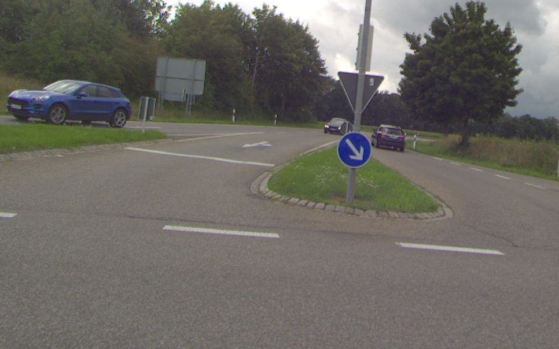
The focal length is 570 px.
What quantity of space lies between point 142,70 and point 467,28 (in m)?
24.1

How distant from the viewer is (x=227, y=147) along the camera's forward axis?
21.1 meters

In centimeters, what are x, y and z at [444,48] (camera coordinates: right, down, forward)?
(1159, -856, 3864)

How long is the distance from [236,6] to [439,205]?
56.0 meters

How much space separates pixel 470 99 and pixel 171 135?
25.1 m

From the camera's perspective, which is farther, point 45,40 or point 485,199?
point 45,40

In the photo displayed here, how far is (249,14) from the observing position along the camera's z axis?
59.9 metres

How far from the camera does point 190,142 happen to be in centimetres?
2107

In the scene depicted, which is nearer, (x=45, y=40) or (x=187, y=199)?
(x=187, y=199)

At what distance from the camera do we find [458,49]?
3822cm

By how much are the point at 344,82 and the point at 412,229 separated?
2.98 m

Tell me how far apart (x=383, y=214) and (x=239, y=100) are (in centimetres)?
4616

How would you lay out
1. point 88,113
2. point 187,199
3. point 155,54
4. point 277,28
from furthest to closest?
1. point 277,28
2. point 155,54
3. point 88,113
4. point 187,199

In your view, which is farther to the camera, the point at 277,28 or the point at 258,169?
the point at 277,28

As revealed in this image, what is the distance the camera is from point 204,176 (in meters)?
12.1

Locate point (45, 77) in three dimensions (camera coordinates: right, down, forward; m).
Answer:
(-13.56, -5.57, 35.73)

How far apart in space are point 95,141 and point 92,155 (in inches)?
81.0

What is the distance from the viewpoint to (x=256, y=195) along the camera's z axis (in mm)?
10218

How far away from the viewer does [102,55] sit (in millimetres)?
36645

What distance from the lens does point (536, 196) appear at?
15827 millimetres

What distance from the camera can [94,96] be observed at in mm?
22142

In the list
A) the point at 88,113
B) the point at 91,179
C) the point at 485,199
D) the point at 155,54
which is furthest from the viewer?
the point at 155,54

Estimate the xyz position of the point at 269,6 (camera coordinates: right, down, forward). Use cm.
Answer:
(-98, -1709, 5987)
